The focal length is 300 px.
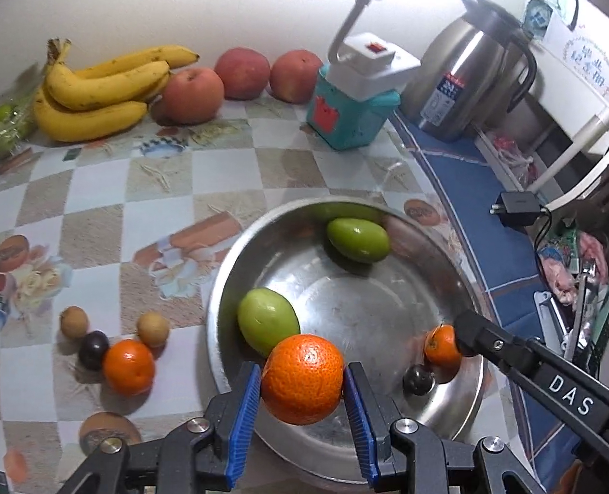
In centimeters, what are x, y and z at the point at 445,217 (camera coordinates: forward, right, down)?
(33.3, 17.2, -4.0)

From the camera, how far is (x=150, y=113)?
31.1cm

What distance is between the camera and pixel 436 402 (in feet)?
0.684

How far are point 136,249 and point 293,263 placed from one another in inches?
5.25

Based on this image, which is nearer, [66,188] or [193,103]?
[66,188]

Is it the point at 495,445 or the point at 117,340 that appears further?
the point at 117,340

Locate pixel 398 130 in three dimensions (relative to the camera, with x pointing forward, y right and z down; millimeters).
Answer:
(413, 142, -182)

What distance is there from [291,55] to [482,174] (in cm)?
35.6

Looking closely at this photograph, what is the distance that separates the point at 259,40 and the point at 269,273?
34.9 cm

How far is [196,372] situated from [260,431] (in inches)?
2.52

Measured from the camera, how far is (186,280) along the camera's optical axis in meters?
0.216

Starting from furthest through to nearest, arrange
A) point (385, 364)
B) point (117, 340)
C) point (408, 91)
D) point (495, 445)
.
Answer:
point (408, 91) > point (385, 364) > point (117, 340) > point (495, 445)

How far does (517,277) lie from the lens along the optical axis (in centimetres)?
32.8

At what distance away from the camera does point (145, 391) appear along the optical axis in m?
0.155

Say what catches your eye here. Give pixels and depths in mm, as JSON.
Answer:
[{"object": "steel bowl", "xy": [382, 314], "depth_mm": 244}, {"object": "green fruits", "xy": [266, 321], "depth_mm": 181}]

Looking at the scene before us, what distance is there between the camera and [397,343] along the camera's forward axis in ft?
0.767

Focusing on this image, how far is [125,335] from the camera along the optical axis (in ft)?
0.595

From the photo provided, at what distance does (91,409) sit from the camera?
0.477ft
